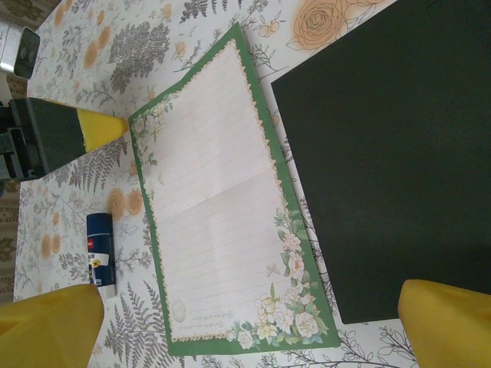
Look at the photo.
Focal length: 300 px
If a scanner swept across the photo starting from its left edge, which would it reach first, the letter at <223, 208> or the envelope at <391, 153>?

The letter

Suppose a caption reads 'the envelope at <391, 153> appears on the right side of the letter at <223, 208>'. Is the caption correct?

Yes

